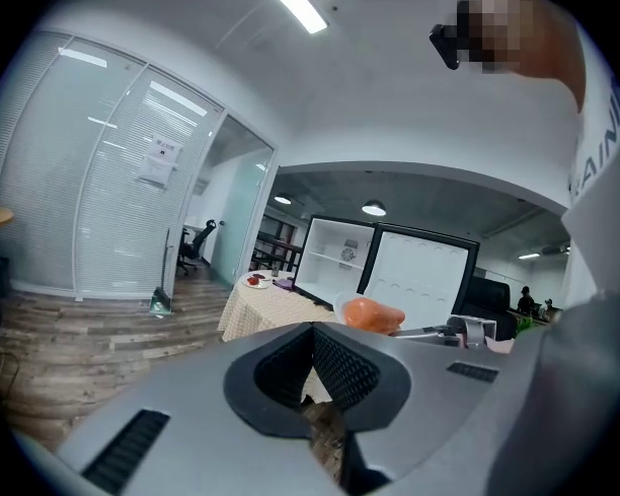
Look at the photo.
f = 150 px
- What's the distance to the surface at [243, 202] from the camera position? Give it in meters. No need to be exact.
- Roughly 2.18 m.
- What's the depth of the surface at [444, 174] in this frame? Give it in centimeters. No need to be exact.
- Somewhere near 112 cm.
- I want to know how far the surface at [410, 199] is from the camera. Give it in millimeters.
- It's 2962 mm away.
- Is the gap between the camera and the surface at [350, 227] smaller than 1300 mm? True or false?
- True
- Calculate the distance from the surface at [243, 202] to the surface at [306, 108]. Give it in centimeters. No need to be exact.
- I'd say 196 cm.
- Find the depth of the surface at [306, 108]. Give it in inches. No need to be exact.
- It's roughly 83 in from the lens.
